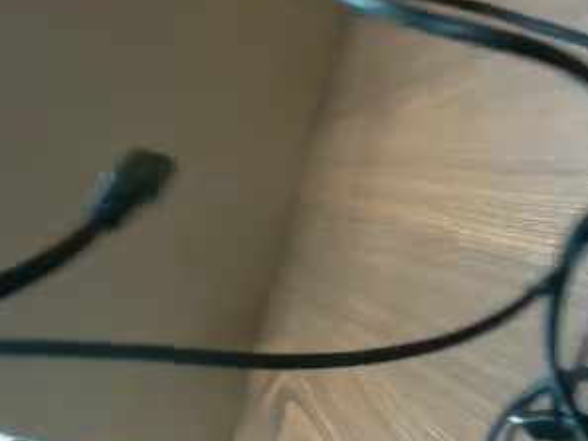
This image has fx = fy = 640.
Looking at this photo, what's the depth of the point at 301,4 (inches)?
34.4 inches.
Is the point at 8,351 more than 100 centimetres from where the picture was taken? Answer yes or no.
No.
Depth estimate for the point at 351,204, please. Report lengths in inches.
25.9 inches.
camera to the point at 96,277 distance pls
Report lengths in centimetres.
86.7 centimetres.
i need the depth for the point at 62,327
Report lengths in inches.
34.1 inches.
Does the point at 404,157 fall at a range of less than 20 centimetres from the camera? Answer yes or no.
No.
